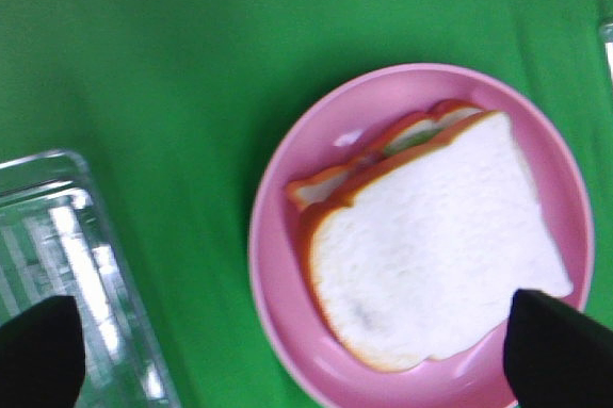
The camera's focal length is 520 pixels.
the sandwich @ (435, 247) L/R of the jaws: right
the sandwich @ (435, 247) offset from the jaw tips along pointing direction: 15 cm
